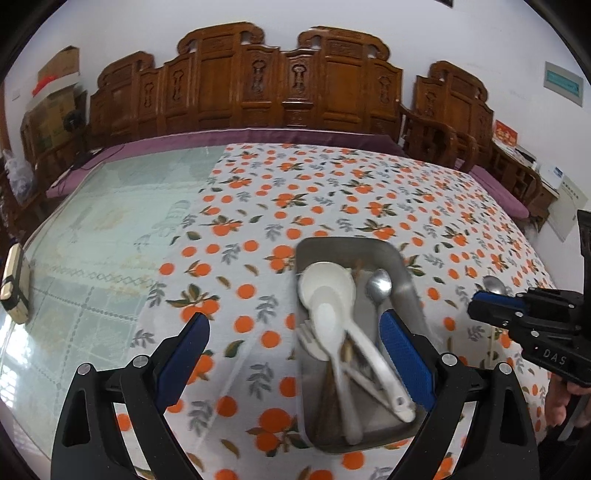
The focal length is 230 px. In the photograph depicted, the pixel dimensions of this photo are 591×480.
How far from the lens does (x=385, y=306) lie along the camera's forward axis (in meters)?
0.250

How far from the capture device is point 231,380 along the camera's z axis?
0.604ft

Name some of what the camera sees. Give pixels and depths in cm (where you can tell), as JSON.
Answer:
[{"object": "white fork", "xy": [308, 338], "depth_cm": 21.1}, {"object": "small beige box", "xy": [15, 284]}, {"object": "metal spoon", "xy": [379, 284], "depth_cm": 25.3}, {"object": "steel tray", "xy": [408, 281], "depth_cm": 21.6}]

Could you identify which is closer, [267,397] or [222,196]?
[267,397]

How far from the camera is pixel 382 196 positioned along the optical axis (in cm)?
42.9

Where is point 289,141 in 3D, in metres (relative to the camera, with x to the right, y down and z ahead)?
(-0.026, -0.485, 0.927)

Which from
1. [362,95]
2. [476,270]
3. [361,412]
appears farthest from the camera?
[362,95]

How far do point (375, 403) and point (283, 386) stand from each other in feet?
0.296

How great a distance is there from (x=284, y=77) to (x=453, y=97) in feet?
3.525

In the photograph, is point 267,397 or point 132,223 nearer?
point 267,397

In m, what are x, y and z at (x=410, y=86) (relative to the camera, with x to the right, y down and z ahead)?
(0.707, -1.006, 0.979)

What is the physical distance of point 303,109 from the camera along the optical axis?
105.9cm

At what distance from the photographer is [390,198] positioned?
0.426 m

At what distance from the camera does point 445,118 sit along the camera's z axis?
40.51 inches

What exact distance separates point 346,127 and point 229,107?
66.0 centimetres

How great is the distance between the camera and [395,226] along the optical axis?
0.362m

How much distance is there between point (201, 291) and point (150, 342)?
8.8 centimetres

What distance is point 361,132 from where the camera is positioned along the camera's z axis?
1.114 meters
